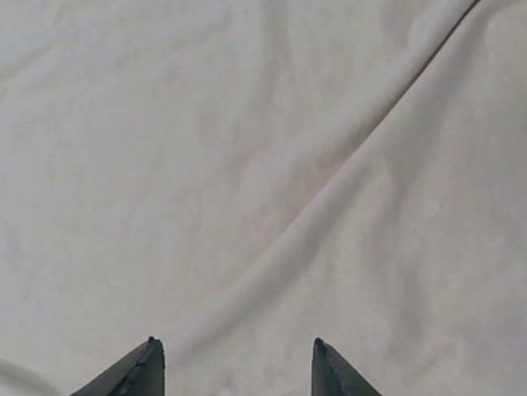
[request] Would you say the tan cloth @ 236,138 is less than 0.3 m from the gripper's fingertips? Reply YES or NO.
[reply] YES.
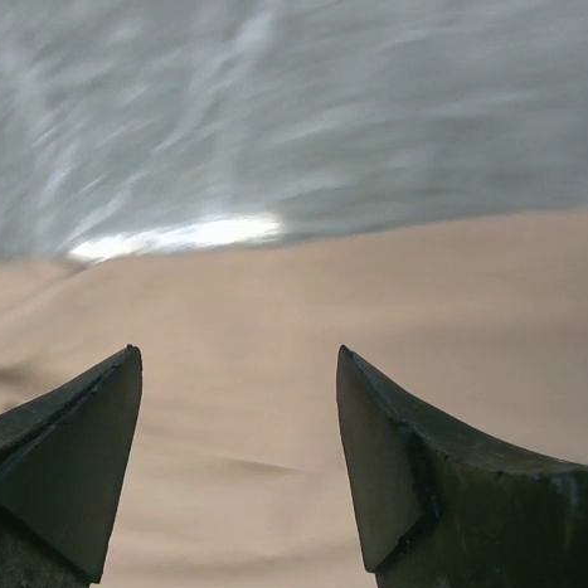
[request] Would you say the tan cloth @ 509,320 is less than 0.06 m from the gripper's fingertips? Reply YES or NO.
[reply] NO.
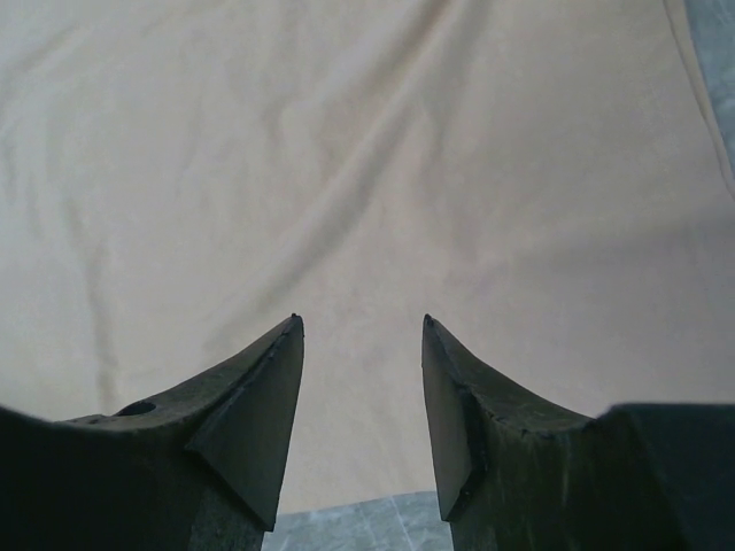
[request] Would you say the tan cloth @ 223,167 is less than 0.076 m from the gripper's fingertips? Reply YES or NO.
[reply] NO.
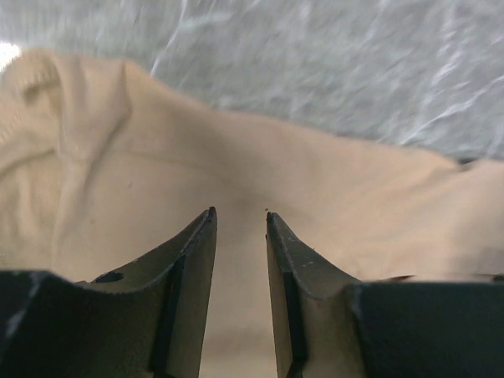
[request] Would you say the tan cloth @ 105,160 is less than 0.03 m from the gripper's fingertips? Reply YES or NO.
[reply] NO.
